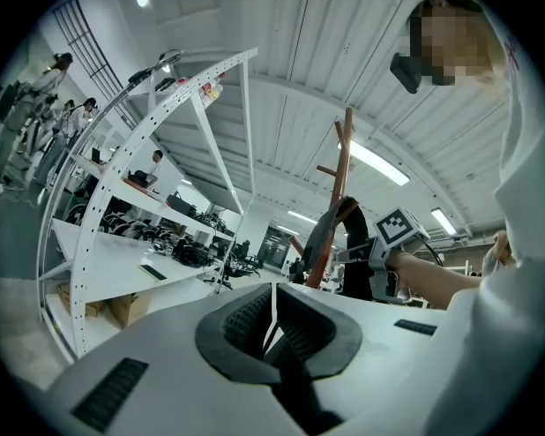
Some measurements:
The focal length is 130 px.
Operator: the depth at the point at (226, 167)?
[A] 167.4 centimetres
[B] 60.0 centimetres
[C] 100.2 centimetres
[D] 36.0 centimetres
Robot: A
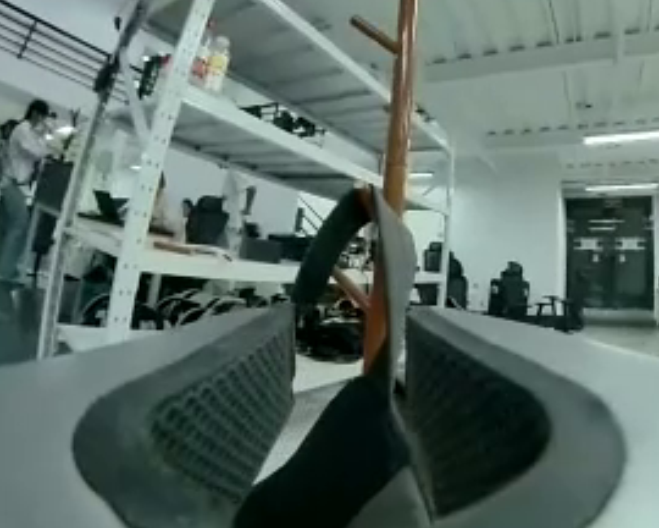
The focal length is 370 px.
Operator: the depth at the point at (540, 135)?
[A] 779.0 centimetres
[B] 1540.9 centimetres
[C] 393.8 centimetres
Robot: C
